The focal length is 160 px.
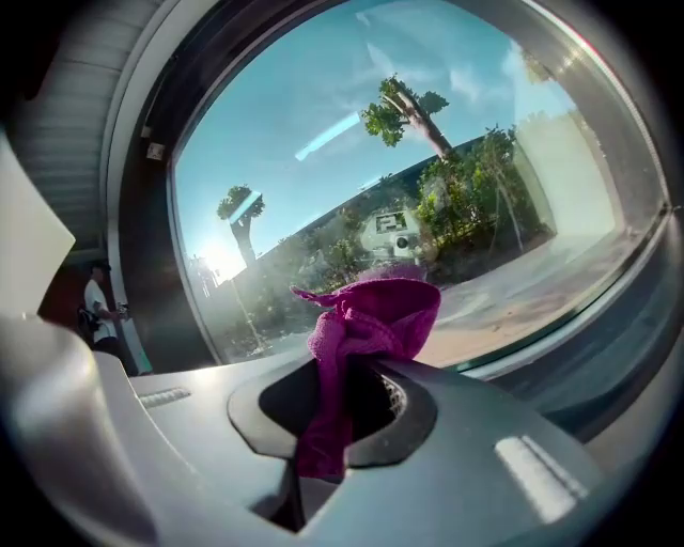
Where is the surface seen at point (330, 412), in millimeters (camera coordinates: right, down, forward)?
(-6, 88, 80)

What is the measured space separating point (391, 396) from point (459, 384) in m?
0.029

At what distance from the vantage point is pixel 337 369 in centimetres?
8.5

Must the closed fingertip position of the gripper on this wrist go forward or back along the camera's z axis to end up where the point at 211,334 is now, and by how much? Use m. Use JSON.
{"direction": "forward", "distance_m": 0.173}

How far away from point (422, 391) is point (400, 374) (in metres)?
0.015

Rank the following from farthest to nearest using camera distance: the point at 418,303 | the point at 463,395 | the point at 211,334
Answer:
1. the point at 211,334
2. the point at 418,303
3. the point at 463,395

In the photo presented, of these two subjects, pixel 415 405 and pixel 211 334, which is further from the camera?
pixel 211 334

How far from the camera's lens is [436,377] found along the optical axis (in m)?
0.059

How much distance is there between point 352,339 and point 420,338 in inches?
1.94

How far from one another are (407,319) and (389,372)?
0.043 m

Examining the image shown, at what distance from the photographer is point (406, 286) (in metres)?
0.106

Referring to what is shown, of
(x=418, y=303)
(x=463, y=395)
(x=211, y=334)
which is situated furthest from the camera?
(x=211, y=334)

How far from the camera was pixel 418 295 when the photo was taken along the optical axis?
106 millimetres

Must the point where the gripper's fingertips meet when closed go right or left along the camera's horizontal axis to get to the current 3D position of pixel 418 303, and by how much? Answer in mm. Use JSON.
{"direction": "right", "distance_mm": 61}

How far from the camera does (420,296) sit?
106mm

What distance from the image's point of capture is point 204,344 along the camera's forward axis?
26.4 centimetres

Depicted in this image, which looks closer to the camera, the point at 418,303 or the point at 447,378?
the point at 447,378

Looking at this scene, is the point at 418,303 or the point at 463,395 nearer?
the point at 463,395

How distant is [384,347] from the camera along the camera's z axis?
0.295ft

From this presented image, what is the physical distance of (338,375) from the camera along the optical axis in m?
0.084

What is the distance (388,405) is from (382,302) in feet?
0.197

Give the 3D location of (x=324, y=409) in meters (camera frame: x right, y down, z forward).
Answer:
(-0.010, 0.086, 0.080)

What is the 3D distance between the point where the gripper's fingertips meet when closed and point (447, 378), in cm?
7.4

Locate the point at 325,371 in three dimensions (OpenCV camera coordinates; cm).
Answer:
(-0.8, 5.8, 8.2)

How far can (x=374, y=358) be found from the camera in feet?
0.273

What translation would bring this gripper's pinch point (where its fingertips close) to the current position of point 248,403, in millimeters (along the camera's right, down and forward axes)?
(-26, -5, -63)

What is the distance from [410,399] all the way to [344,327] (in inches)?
2.16
